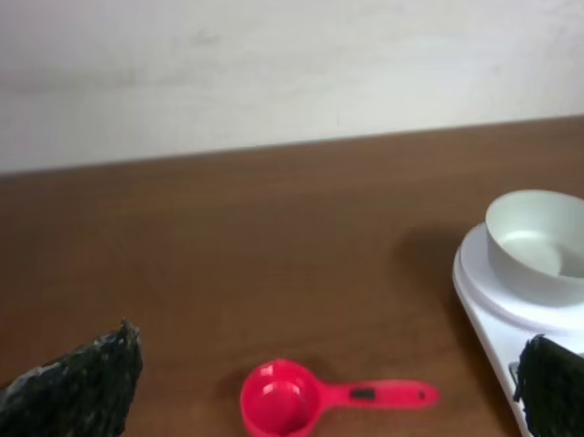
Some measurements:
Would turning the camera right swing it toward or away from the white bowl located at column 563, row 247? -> Toward
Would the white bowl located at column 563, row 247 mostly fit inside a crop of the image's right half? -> Yes
